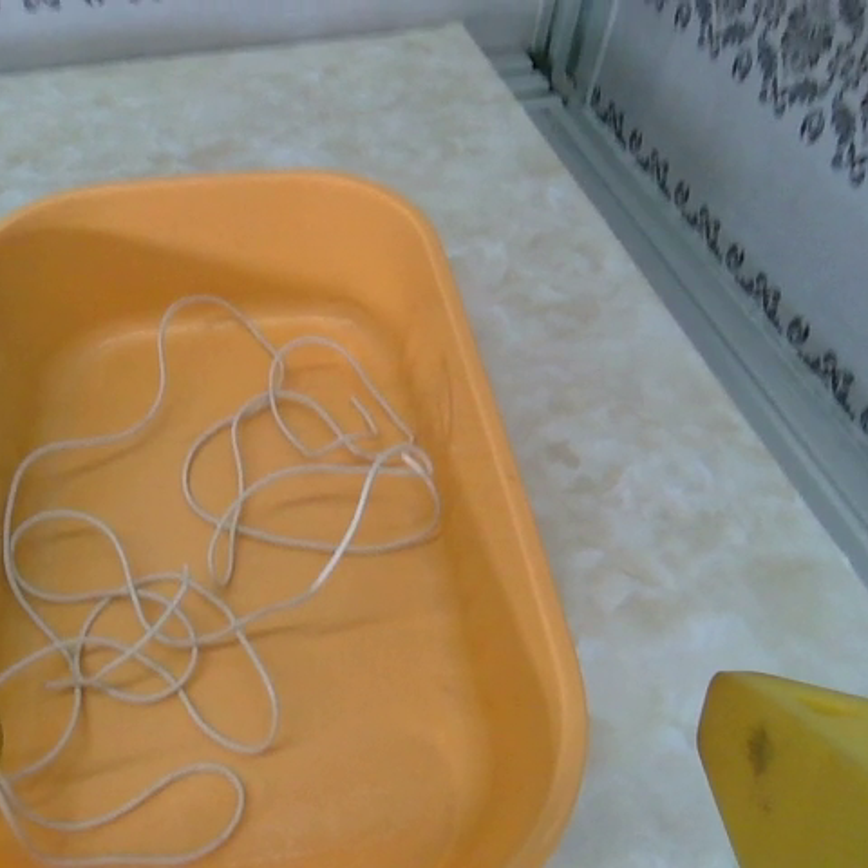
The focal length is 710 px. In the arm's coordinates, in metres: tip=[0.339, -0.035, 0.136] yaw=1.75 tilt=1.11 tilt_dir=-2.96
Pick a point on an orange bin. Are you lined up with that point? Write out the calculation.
Orange bin: pixel (429, 751)
Going straight down, the gripper lands at: (353, 853)
Gap right in the picture ≈ 0.022 m
Gap up in the picture ≈ 0.026 m
Picture right, in the arm's axes = (cos(yaw), sin(yaw)) = (cos(1.75), sin(1.75)) = (-0.178, 0.984)
Picture up, in the arm's axes = (-sin(yaw), cos(yaw)) = (-0.984, -0.178)
Move = gap right × picture right + gap up × picture up = 0.022 × (-0.178, 0.984) + 0.026 × (-0.984, -0.178) = (-0.029, 0.017) m
Target = tip + move = (0.339, -0.035) + (-0.029, 0.017) = (0.310, -0.018) m
Distance to move = √((-0.029)² + 0.017²) = 0.034 m
Lined up (within 0.02 m)? 0.034 ≥ 0.02, so no
